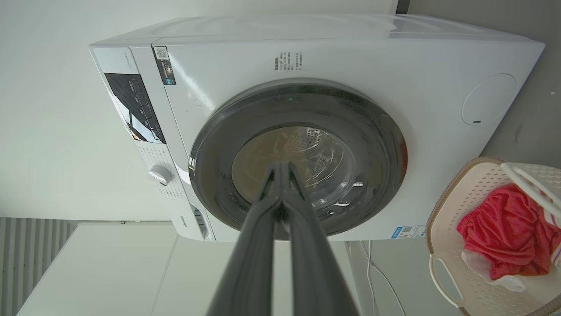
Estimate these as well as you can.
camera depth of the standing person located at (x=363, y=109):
not in the image
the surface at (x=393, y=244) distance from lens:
3.3 feet
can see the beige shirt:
no
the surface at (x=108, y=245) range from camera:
4.7 feet
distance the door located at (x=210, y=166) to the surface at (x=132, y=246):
4.6 feet
